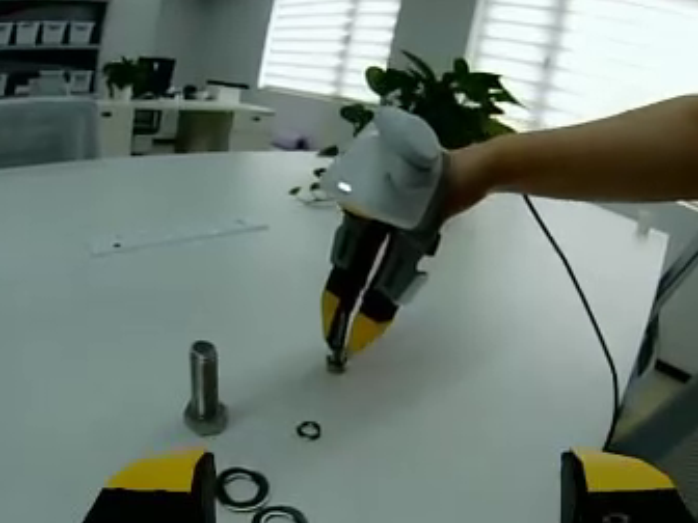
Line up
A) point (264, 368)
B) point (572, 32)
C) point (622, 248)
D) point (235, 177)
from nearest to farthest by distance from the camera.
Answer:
point (264, 368) → point (235, 177) → point (622, 248) → point (572, 32)

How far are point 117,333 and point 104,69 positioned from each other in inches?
129.39

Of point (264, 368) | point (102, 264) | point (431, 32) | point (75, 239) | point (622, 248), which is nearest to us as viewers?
point (264, 368)

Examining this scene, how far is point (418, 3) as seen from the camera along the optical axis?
2741 mm

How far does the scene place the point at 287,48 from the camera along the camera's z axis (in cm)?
390.6

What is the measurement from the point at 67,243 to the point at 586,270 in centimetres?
94.7

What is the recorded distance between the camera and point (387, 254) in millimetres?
338

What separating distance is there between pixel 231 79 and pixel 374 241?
15.794 ft

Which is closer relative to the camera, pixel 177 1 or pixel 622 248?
pixel 622 248

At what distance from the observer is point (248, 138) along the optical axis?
10.662ft

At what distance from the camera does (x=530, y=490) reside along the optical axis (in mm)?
280

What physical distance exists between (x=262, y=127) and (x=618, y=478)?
11.444 ft

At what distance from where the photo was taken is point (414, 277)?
33.4cm

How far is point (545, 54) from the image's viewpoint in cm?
222.3

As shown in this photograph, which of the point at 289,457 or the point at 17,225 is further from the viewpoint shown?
the point at 17,225

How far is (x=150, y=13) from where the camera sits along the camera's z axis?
418.8cm

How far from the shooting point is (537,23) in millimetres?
2212

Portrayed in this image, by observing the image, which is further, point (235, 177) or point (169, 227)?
point (235, 177)

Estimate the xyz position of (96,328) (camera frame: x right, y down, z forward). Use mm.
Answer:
(-242, 63, 369)

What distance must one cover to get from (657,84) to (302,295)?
2.33m

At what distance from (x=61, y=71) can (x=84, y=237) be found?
446.1 cm

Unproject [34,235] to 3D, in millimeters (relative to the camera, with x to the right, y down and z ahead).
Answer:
(-462, -39, 525)

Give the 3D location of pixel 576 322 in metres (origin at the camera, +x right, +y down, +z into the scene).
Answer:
(0.334, 0.090, 0.584)
